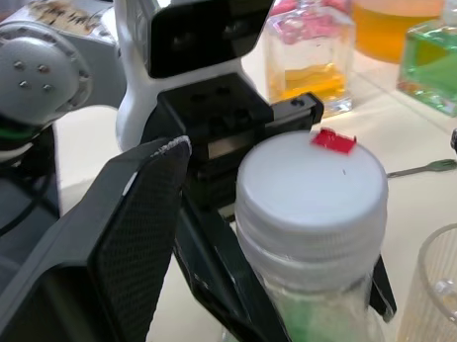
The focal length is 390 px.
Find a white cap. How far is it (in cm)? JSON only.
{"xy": [310, 213], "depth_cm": 8.7}
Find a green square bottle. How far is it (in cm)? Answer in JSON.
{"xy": [446, 54], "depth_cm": 42.8}
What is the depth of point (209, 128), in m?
0.137
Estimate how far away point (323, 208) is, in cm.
8.9
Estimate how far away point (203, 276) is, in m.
0.111
